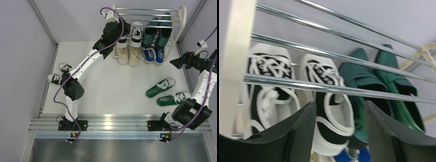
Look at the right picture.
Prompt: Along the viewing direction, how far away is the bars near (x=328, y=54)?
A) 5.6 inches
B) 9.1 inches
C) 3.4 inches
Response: B) 9.1 inches

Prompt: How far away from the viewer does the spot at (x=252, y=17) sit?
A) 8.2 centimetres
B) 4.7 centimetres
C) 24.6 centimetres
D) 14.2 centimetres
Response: D) 14.2 centimetres

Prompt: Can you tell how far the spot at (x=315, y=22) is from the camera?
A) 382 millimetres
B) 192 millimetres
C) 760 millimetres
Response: A) 382 millimetres

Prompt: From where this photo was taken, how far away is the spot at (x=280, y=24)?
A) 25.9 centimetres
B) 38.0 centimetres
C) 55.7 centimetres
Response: B) 38.0 centimetres

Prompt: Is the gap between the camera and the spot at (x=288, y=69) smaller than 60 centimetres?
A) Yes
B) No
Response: A) Yes

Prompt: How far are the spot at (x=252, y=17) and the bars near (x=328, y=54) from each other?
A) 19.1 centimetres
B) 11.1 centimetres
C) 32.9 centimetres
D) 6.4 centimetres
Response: B) 11.1 centimetres

